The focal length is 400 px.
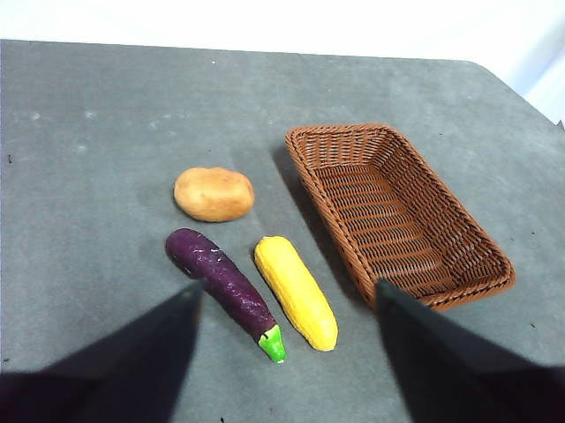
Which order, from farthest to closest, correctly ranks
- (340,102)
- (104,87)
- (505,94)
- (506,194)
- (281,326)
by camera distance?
(505,94)
(340,102)
(506,194)
(104,87)
(281,326)

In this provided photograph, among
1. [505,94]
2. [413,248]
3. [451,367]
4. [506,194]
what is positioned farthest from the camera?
[505,94]

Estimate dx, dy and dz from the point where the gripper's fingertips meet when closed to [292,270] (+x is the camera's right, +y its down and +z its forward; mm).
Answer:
(3, 32, 276)

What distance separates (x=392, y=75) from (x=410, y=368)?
2.881 feet

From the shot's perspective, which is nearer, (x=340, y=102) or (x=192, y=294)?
(x=192, y=294)

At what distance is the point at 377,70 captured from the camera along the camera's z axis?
2.896 feet

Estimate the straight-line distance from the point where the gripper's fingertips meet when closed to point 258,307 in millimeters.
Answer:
256

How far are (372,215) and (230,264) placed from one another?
0.23m

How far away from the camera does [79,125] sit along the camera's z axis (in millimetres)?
533

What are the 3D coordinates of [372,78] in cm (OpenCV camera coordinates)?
(17.4, -28.3, 84.8)

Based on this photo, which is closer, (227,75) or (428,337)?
(428,337)

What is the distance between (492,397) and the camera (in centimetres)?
7.1

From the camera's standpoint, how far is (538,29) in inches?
41.93

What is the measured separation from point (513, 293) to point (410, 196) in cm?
18.0

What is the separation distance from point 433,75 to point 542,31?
15.79 inches

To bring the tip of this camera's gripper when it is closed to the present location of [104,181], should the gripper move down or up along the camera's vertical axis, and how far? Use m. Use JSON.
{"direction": "up", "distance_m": 0.064}

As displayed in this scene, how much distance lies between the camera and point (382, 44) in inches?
35.82

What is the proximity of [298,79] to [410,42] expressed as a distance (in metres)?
0.34

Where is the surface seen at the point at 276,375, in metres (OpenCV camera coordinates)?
(-0.012, 0.151, 0.372)

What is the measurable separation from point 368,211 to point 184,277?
25.8cm

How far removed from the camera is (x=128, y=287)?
39.4 centimetres

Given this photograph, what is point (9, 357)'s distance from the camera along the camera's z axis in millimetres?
327

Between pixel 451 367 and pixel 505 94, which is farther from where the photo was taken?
pixel 505 94

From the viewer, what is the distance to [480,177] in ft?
2.27

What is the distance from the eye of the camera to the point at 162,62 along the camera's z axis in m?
0.69

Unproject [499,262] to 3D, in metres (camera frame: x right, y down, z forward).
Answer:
(0.242, 0.057, 0.464)

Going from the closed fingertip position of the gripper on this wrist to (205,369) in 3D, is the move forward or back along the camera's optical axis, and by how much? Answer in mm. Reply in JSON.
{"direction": "forward", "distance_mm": 227}
